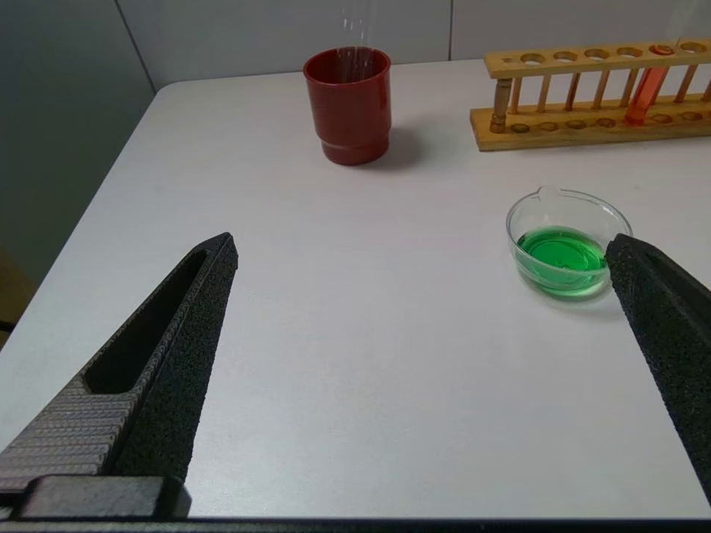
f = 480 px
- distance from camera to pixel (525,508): 25 centimeters
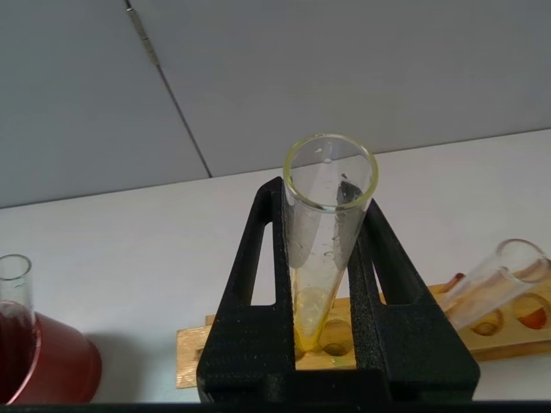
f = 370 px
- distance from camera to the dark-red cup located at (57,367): 26 centimeters
